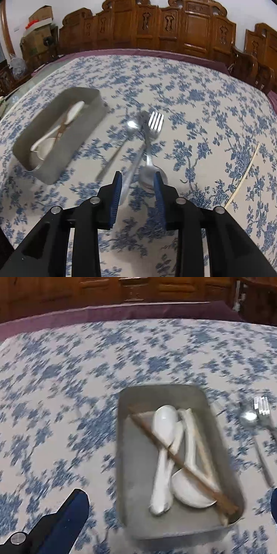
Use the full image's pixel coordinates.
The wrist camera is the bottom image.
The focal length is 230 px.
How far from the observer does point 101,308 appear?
111.1cm

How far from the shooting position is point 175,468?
0.269 metres

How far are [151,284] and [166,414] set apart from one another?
110.4 centimetres

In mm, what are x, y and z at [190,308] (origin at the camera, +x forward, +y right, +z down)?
(1067, 250, -559)

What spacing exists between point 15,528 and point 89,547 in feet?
0.331

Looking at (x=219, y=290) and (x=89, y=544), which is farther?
(x=219, y=290)

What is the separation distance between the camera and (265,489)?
24.5 cm

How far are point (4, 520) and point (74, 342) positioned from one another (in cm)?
46.0

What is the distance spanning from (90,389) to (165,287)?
1.023 metres

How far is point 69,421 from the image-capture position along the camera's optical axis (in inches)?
13.83

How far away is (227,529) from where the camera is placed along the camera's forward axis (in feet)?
0.619

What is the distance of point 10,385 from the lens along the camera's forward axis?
44.2 cm

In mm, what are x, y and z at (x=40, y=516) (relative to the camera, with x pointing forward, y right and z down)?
(240, -125, 118)

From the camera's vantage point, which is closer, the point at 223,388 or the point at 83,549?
the point at 83,549

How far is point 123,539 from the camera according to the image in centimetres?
21.9

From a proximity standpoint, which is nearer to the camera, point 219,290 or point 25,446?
point 25,446

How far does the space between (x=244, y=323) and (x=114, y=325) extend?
16.59 inches

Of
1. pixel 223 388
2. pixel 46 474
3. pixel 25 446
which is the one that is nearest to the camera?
pixel 46 474

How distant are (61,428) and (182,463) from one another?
19.4 cm

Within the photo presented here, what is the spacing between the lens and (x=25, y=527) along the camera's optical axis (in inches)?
8.96

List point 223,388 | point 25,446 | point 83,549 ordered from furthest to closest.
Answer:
point 223,388 > point 25,446 > point 83,549

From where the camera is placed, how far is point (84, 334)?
593 millimetres

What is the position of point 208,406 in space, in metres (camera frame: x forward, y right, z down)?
(0.292, 0.093, -0.012)
